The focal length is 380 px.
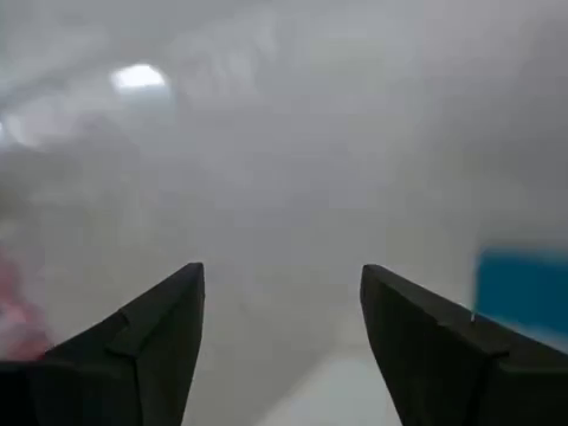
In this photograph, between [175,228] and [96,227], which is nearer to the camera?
[175,228]

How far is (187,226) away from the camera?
0.294 meters

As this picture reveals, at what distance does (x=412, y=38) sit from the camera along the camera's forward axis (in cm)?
17.2

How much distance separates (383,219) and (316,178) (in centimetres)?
4.3

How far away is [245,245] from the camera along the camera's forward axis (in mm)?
264

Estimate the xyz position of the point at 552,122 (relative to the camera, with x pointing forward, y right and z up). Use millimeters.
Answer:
(153, 101, 34)

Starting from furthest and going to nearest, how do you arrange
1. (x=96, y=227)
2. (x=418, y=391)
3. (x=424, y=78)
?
(x=96, y=227) → (x=424, y=78) → (x=418, y=391)

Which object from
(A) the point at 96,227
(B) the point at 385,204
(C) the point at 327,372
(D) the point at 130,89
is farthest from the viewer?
(A) the point at 96,227

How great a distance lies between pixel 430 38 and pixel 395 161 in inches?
2.16

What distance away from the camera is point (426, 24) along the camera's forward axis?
167mm

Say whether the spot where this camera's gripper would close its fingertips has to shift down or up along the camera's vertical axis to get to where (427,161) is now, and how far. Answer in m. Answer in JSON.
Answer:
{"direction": "up", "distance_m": 0.043}

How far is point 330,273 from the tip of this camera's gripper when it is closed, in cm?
12.5

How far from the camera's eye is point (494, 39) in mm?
156

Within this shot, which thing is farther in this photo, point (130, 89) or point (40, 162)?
point (40, 162)

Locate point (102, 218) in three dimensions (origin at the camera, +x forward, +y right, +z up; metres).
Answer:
(0.365, -0.179, -0.005)

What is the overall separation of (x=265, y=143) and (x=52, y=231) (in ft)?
1.150

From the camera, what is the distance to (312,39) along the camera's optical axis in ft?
0.645

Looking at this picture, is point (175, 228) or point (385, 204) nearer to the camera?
point (385, 204)

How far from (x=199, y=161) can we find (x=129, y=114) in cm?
8.3

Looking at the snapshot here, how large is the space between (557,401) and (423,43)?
155 millimetres

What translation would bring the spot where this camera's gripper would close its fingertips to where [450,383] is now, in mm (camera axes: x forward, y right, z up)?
(-37, 29, -12)

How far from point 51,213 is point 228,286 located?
0.927 feet

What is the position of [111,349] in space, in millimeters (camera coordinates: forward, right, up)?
(58, -27, -21)

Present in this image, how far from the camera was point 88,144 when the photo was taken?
346 mm

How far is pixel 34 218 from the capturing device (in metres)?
0.466

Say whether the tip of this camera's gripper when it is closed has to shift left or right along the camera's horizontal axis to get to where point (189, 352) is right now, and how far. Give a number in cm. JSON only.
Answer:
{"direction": "left", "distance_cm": 2.3}

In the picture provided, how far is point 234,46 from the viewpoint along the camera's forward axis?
224 millimetres
